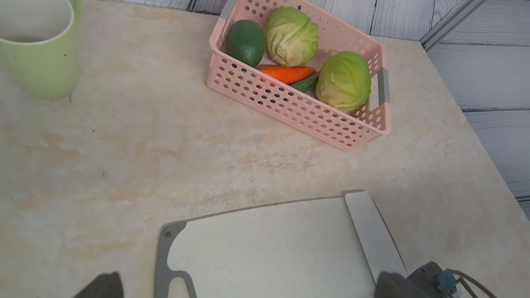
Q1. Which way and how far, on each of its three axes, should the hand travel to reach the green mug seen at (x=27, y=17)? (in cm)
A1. 22.8 centimeters to the left; 5.0 centimeters up; 24.6 centimeters forward

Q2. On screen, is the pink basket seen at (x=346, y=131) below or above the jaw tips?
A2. above

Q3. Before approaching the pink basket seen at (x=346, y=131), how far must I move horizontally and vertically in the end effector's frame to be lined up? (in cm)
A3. 16.3 centimeters to the right; 11.0 centimeters down

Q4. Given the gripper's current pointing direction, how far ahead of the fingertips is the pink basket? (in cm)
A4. approx. 30.1 centimeters

